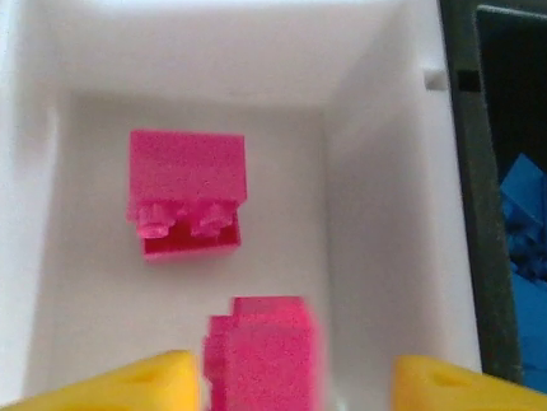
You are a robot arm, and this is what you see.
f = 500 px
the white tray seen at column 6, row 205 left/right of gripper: left
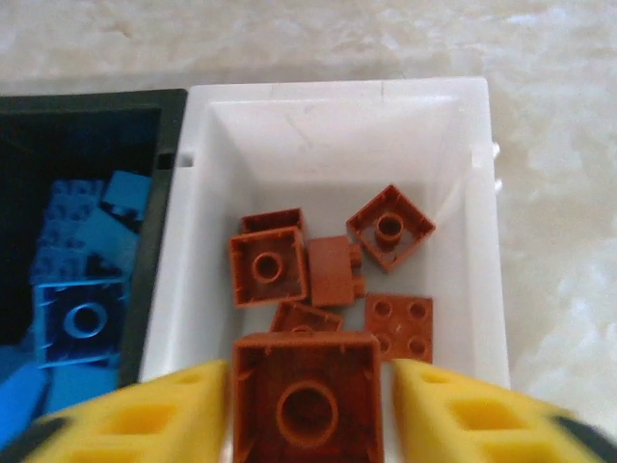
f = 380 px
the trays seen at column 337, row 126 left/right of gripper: right
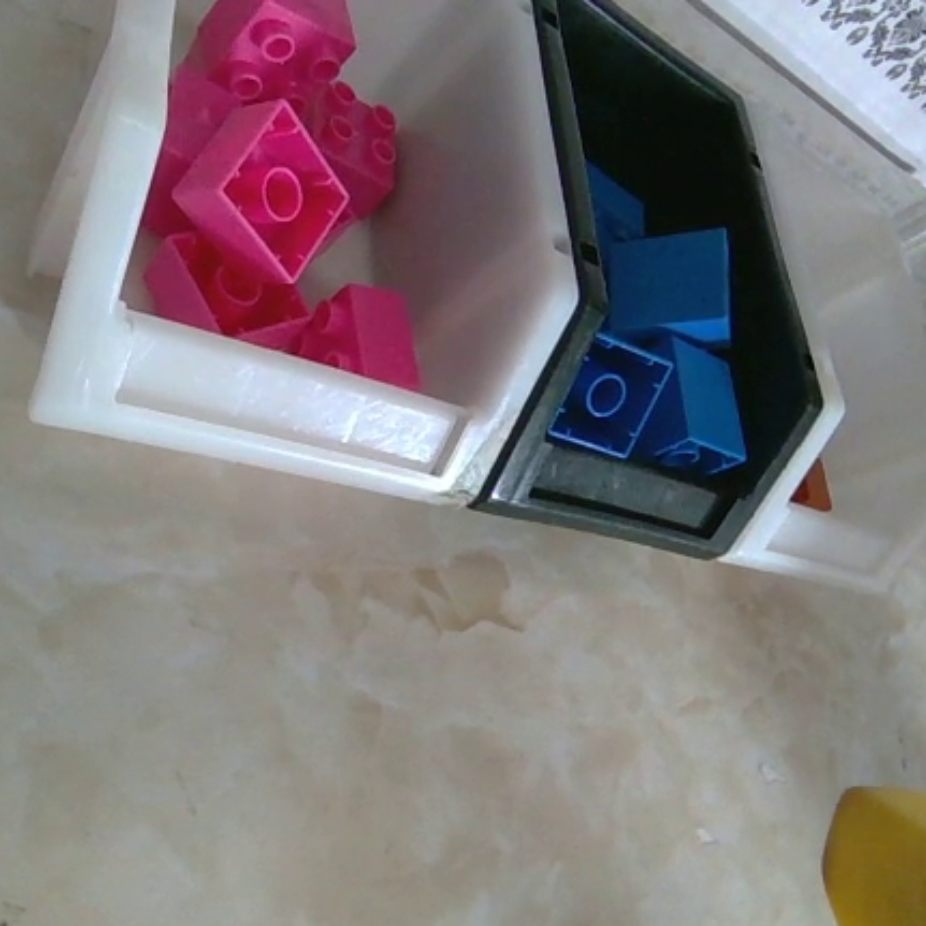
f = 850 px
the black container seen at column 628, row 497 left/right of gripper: right
